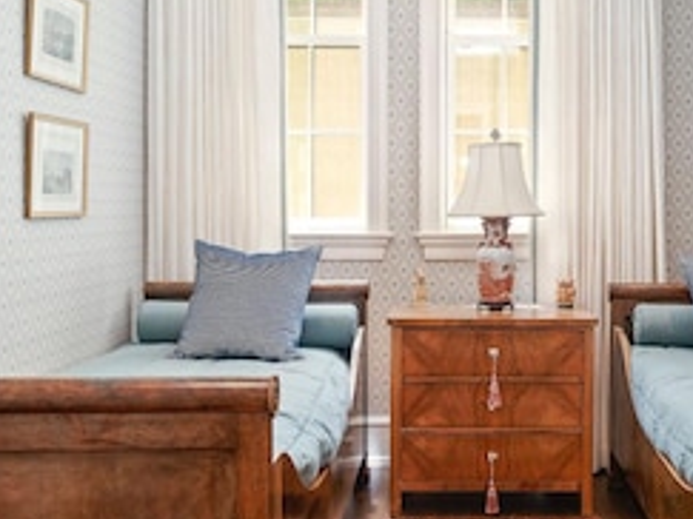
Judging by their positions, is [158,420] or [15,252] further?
[15,252]

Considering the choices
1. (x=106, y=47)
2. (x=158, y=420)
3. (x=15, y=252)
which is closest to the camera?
(x=158, y=420)

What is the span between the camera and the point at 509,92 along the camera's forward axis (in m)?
4.54

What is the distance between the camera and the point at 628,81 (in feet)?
14.0

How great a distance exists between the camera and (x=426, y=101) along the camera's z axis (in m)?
4.52

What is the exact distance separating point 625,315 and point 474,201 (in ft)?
2.74

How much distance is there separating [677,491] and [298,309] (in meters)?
1.62

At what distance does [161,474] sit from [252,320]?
6.09ft

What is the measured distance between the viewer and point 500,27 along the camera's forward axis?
4.54m

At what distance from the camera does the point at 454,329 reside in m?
3.71

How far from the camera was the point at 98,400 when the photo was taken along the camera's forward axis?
6.16 ft

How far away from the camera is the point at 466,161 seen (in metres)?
4.43

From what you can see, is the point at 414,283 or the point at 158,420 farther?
the point at 414,283

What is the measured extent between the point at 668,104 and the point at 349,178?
152 centimetres

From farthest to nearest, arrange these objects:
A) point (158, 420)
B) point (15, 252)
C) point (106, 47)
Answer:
1. point (106, 47)
2. point (15, 252)
3. point (158, 420)

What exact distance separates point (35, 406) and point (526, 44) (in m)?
3.25

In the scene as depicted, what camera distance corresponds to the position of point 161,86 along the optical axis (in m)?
4.49

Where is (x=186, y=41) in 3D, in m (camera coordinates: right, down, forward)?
(-0.68, -0.96, 4.47)

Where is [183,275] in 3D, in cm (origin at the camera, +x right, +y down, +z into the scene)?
(-69, 7, 448)

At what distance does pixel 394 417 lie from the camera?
3742 mm

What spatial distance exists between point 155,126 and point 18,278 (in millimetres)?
1346

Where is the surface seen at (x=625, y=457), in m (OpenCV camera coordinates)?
(1.16, 0.82, 3.95)

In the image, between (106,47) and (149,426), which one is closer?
(149,426)
